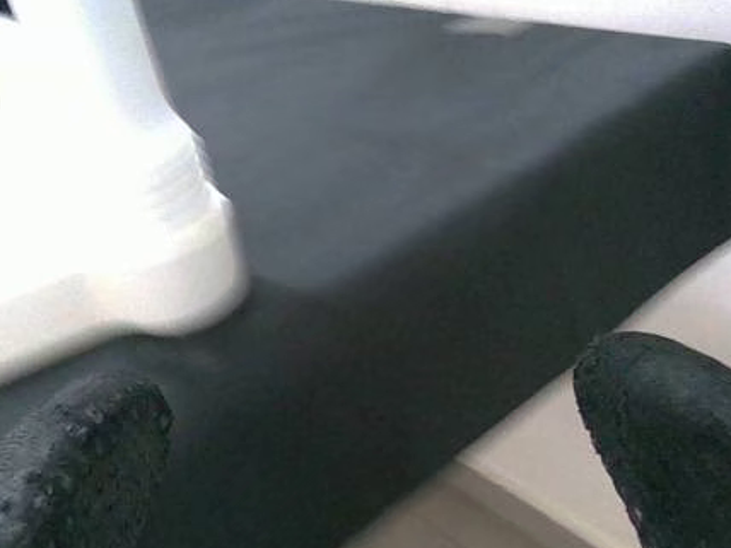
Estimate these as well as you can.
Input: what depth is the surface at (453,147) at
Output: 36.5 cm
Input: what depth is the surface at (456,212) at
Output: 30.5 cm
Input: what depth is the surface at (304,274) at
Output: 27.8 cm
